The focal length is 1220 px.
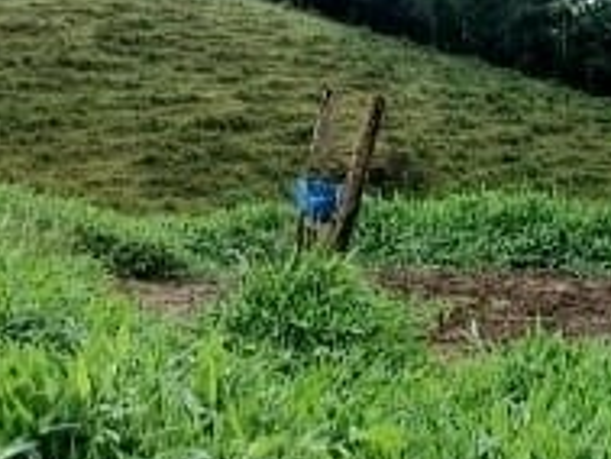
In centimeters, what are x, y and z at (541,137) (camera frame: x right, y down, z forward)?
(832, -325, 4214)

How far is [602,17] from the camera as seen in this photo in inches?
2121

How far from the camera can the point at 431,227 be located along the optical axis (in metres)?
11.9

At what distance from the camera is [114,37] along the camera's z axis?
43213 millimetres

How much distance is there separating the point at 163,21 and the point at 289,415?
42.6 m

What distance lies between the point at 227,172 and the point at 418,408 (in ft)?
102

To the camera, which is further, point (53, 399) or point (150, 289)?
point (150, 289)

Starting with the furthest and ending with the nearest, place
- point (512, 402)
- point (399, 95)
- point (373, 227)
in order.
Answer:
point (399, 95) → point (373, 227) → point (512, 402)

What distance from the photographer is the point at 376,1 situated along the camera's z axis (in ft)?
181

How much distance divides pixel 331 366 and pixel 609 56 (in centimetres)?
5015

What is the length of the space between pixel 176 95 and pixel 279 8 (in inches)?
500

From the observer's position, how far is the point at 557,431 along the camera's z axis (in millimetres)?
4150

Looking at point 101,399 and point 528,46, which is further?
point 528,46

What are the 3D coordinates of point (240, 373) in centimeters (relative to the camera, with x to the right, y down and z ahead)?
(-20, 49, 430)

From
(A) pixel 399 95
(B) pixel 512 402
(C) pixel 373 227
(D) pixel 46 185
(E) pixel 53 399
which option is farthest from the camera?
(A) pixel 399 95

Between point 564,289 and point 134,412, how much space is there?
6.57 m

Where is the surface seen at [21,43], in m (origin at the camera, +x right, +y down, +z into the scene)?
(-8.74, -5.91, 40.76)

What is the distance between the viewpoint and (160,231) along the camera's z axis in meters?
11.5

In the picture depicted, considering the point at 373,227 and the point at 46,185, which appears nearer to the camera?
the point at 373,227

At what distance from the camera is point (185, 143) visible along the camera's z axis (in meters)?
36.7

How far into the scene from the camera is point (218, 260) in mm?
10944

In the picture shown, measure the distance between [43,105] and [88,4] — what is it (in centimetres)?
887

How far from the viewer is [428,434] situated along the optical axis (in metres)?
4.13
